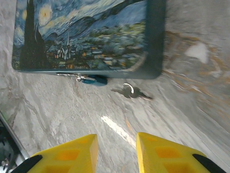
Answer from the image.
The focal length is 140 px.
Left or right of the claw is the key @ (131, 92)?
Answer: right
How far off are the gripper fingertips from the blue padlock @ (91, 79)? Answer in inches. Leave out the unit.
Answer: 3.7
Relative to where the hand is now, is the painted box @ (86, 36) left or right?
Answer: left
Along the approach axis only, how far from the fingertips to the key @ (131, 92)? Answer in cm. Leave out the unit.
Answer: 8.7
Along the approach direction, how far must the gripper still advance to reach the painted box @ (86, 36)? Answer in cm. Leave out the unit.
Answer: 5.6
